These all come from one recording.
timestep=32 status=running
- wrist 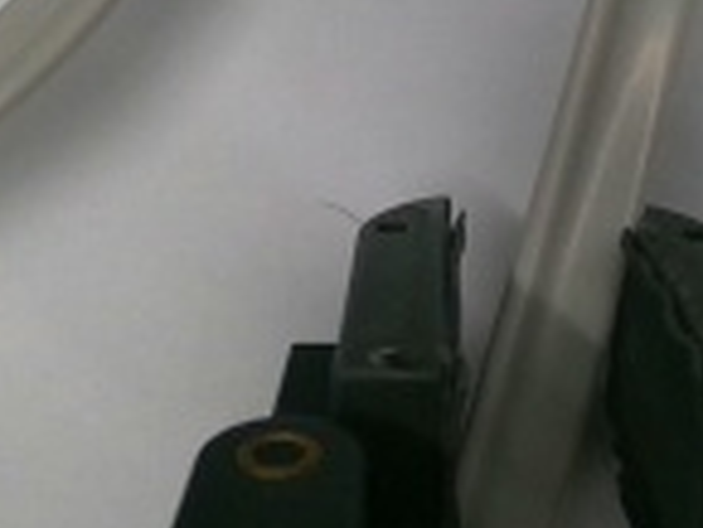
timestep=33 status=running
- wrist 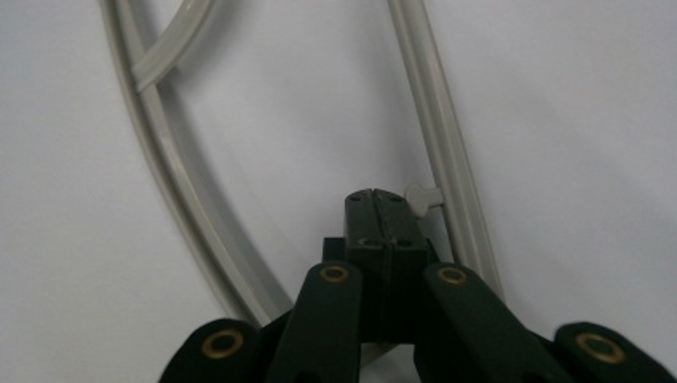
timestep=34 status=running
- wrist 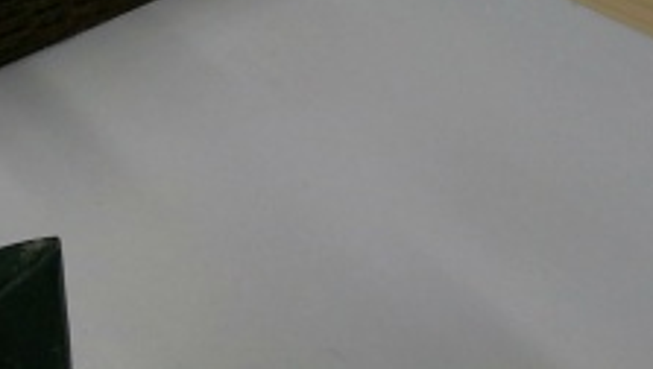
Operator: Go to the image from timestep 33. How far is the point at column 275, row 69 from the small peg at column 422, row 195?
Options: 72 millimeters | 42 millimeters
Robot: 72 millimeters
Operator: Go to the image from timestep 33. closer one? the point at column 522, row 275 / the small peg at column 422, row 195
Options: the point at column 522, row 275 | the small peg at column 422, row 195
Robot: the small peg at column 422, row 195
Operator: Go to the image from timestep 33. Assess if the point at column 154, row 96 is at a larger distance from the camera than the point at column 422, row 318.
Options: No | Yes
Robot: Yes
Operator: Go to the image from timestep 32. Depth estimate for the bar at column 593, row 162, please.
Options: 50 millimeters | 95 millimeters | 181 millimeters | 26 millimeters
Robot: 95 millimeters
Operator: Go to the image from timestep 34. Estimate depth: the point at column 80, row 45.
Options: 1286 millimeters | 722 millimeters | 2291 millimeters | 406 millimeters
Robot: 406 millimeters
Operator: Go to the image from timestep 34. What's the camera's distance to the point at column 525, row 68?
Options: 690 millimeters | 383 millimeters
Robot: 383 millimeters
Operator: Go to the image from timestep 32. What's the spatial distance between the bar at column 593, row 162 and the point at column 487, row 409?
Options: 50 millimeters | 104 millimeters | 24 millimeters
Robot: 24 millimeters
